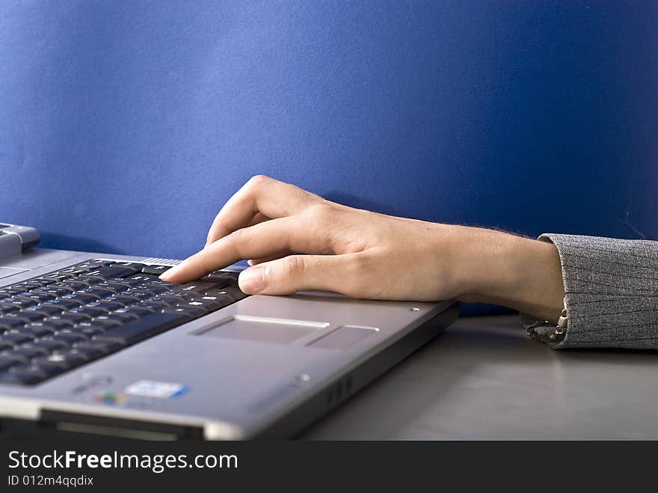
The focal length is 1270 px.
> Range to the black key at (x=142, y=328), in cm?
about 67.8 cm
